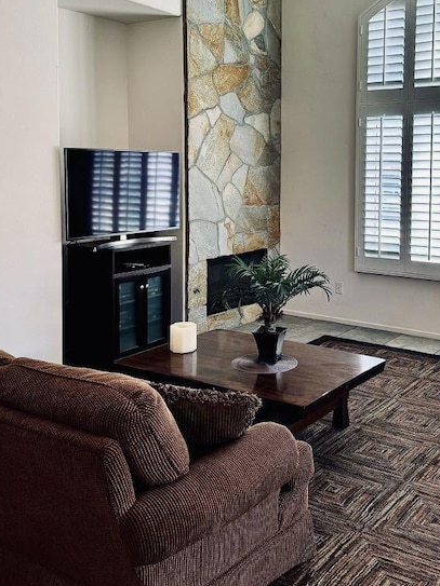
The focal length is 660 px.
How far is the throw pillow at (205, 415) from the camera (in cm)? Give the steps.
Edge pixels: (152, 387), (260, 399)
Physical span ≈ 32.5 cm
Span in the image = √((260 − 152)² + (399 − 387)²) = 109 px
Depth = focal length × physical span ÷ span in the image = 660 × 32.5 ÷ 109 = 196.8 cm
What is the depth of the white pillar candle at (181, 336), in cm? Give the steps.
Edge pixels: (183, 321), (183, 354)
Physical span ≈ 18.1 cm
Span in the image = 354 − 321 = 33 px
Depth = focal length × physical span ÷ span in the image = 660 × 18.1 ÷ 33 = 362.0 cm
